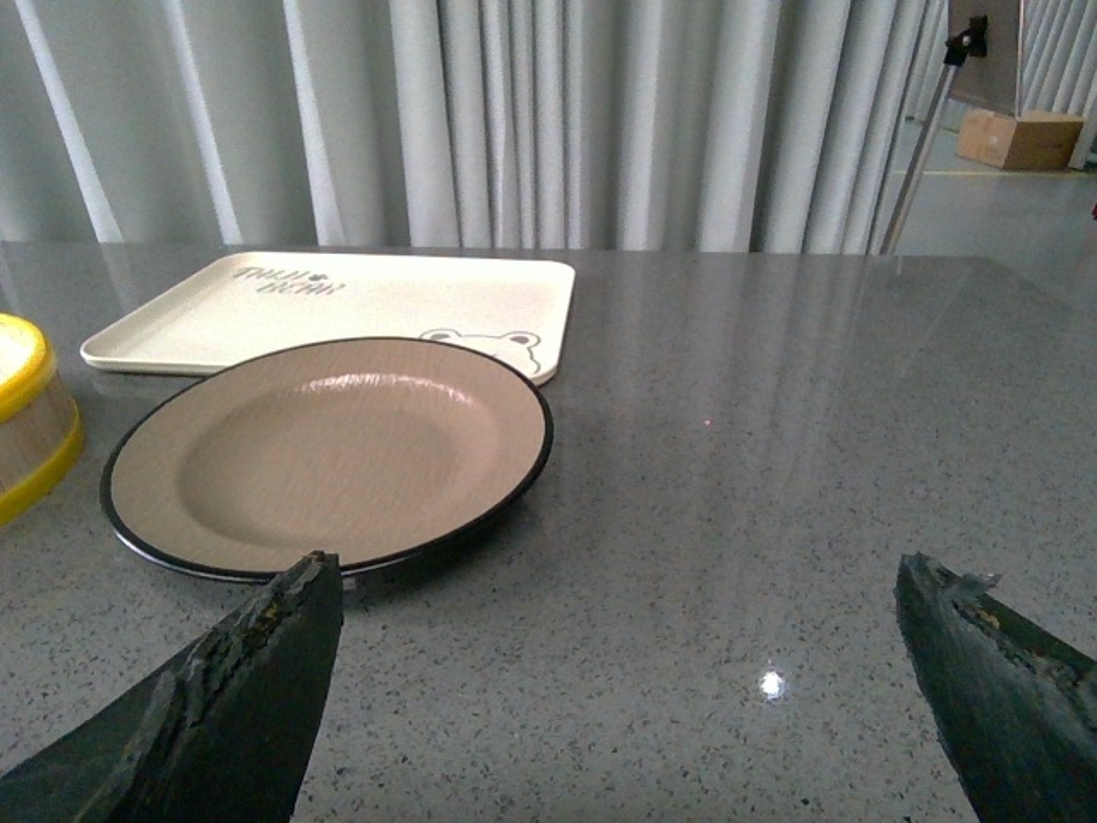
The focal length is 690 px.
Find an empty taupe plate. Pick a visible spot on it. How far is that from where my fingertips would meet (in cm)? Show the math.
Where the fingertips would meet: pixel (603, 573), depth ≈ 10.0 cm
Empty taupe plate: pixel (328, 450), depth ≈ 39.0 cm
Forward = object depth − fingertip depth = 39.0 − 10.0 = 29.0 cm
Right of the fingertips ≈ -13.4 cm
Down from the fingertips ≈ -0.5 cm
Straight-line distance = √(forward² + right² + down²) = √(29.0² + (-13.4)² + (-0.5)²) = 32.0 cm
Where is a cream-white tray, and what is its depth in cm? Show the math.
Position in the image: (328, 311)
Edge pixels: (134, 310), (565, 322)
Size in the image = √((565 − 134)² + (322 − 310)²) = 431 px
Physical size ≈ 37.4 cm
Distance = focal length × physical size ÷ size in the image = 690 × 37.4 ÷ 431 = 59.9 cm
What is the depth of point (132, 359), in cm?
53.3
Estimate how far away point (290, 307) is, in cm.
62.5
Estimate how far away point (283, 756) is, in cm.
8.3
